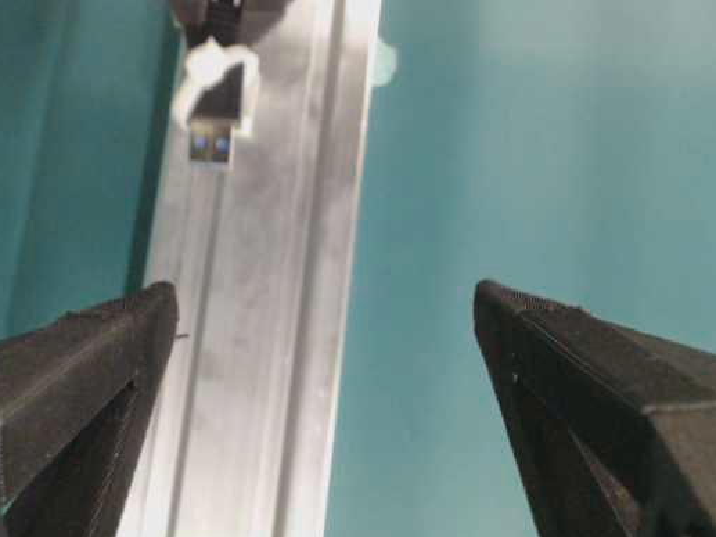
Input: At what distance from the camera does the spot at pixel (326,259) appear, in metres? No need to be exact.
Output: 0.26 m.
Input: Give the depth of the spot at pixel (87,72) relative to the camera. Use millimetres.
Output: The spot at pixel (87,72) sits about 286 mm away.
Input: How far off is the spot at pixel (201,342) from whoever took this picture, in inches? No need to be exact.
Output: Estimated at 10 in.
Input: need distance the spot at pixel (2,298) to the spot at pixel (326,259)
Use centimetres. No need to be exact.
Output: Straight line: 10 cm.
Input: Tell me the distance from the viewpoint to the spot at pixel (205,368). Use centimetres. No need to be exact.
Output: Roughly 25 cm.
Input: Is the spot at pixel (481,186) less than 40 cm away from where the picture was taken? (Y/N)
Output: Y
